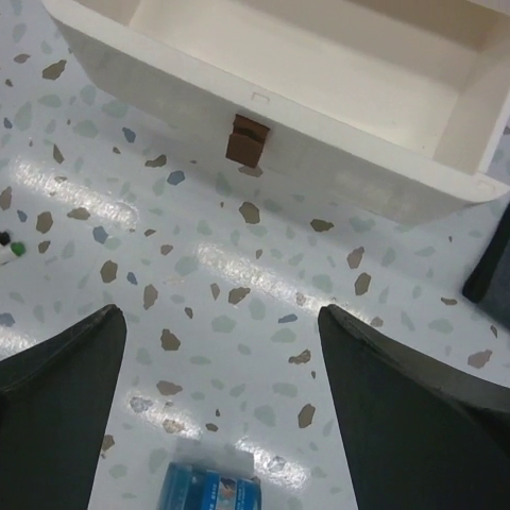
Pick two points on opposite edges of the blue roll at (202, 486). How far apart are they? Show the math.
Actual size ~ 7.1 cm
Endpoints: (163, 486), (259, 486)
Apparent size = 259 - 163 = 96 px
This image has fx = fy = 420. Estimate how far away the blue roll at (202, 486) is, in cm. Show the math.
Distance = focal length * actual size / apparent size = 420 * 7.1 / 96 = 31.1 cm
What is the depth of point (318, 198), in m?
0.362
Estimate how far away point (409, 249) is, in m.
0.358
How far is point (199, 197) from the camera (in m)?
0.361
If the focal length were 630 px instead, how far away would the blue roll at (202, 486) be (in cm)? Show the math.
Distance = focal length * actual size / apparent size = 630 * 7.1 / 96 = 46.6 cm
